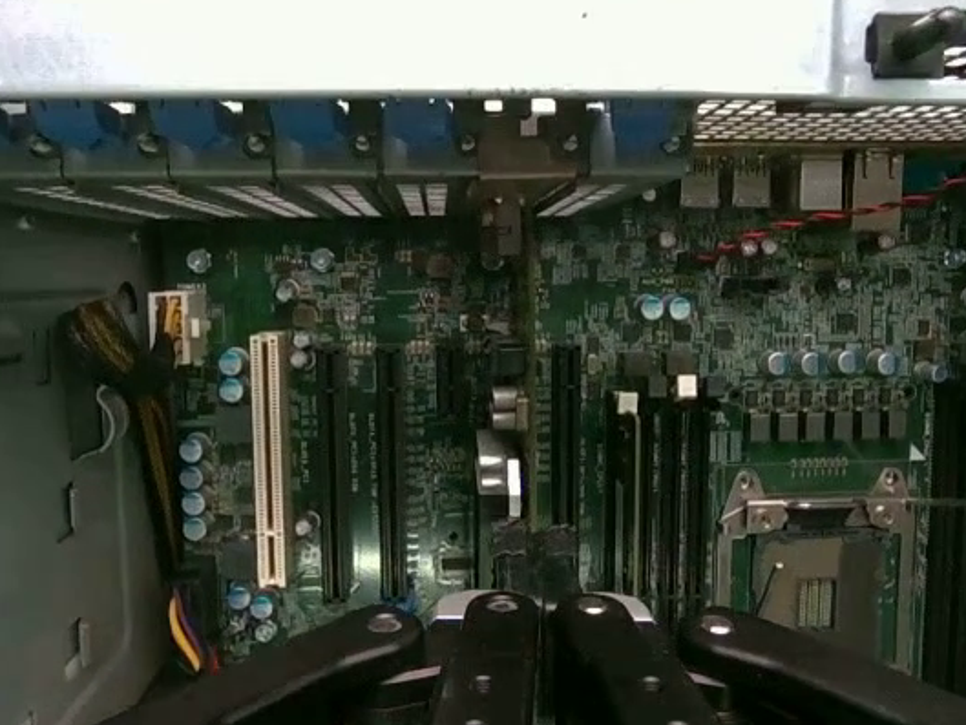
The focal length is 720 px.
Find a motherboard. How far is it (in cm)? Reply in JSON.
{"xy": [623, 408], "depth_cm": 23.8}
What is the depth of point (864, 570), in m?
0.27
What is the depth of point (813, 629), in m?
0.27
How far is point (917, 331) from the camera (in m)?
0.26
